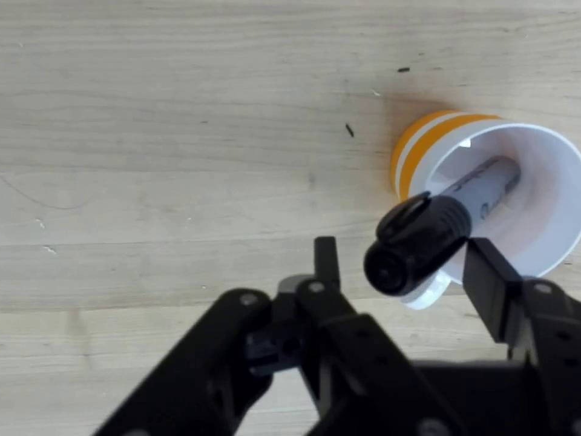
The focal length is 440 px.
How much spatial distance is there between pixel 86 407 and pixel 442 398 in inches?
11.13

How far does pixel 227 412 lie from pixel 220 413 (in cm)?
1.3

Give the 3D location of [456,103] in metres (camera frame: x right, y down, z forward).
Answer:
(0.094, -0.065, 0.246)

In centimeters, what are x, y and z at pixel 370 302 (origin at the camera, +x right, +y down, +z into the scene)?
(5.2, 5.5, 28.4)

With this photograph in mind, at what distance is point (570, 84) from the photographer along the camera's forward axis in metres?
0.245

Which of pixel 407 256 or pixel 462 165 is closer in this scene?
pixel 407 256

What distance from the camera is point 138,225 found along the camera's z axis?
0.260m

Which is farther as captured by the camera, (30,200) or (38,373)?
(38,373)

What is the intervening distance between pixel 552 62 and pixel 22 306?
0.336 m

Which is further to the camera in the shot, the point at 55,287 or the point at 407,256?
the point at 55,287

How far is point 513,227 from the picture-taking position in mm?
220

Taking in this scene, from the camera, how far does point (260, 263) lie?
271 millimetres

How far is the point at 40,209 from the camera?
255 millimetres

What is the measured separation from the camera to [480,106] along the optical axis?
0.247m

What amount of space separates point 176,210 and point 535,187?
0.193 m

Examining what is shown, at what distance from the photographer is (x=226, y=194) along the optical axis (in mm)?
257

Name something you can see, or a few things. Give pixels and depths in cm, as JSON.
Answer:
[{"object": "black cap", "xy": [420, 242], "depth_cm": 16.5}, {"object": "round white-and-orange cup", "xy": [538, 218], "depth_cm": 21.1}, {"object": "slim grey marker", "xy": [452, 218], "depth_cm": 17.7}]

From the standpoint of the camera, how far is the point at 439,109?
24.7 cm
